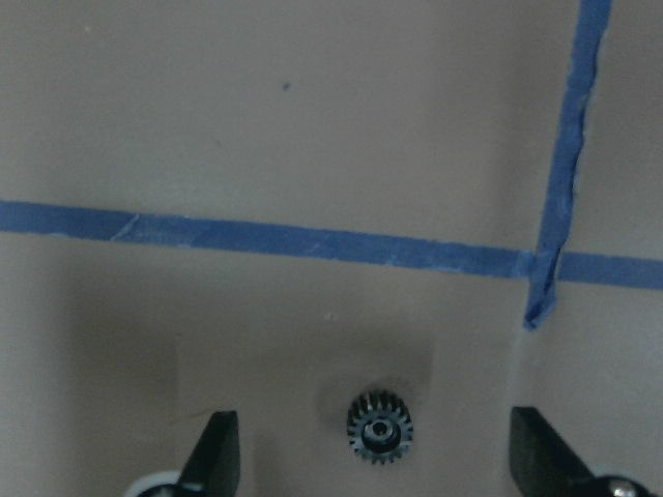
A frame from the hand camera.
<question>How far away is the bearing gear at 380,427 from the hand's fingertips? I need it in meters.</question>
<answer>Around 0.004 m.</answer>
